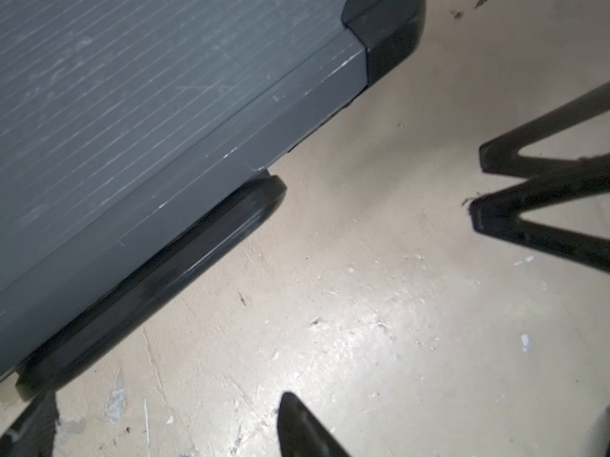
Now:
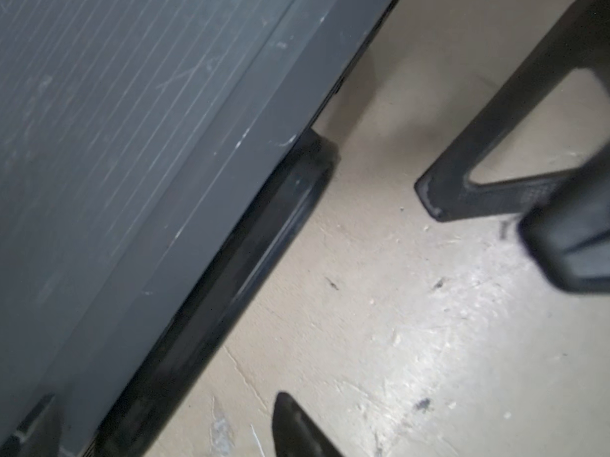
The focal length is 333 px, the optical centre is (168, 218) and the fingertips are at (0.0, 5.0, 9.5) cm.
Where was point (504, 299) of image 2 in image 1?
[353, 344]
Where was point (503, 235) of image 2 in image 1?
[365, 299]
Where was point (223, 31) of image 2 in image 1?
[238, 69]
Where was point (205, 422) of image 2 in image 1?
[105, 388]
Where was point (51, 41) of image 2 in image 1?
[100, 11]
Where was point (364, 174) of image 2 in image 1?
[289, 222]
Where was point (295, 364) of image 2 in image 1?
[195, 356]
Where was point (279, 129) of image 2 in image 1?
[254, 157]
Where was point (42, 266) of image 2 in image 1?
[34, 193]
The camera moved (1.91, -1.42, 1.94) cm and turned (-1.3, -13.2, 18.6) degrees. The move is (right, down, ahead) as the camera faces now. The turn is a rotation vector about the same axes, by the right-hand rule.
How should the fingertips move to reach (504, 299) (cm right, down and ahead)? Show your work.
Same point in image 1: (353, 344)
Lens distortion: small, but non-square pixels can throw off triangulation
Estimated depth ≈ 15.7 cm
Right of the camera ≈ 16.0 cm
Down from the camera ≈ 3.6 cm
Offset = (right, down, depth) - fingertips = (16.0, 3.6, 15.7) - (0.0, 5.0, 9.5) = (16.0, -1.4, 6.2) cm
Is that point where the fingertips would close? no
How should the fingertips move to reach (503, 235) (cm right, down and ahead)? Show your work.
Same point in image 1: (365, 299)
Lens distortion: small, but non-square pixels can throw off triangulation
Estimated depth ≈ 15.9 cm
Right of the camera = (x - centre x) * depth / focal length = (503 - 168) * 15.9 / 333 = 16.0 cm
Down from the camera = (y - centre y) * depth / focal length = (235 - 218) * 15.9 / 333 = 0.8 cm
Offset = (right, down, depth) - fingertips = (16.0, 0.8, 15.9) - (0.0, 5.0, 9.5) = (16.0, -4.2, 6.4) cm
Is that point where the fingertips would close? no
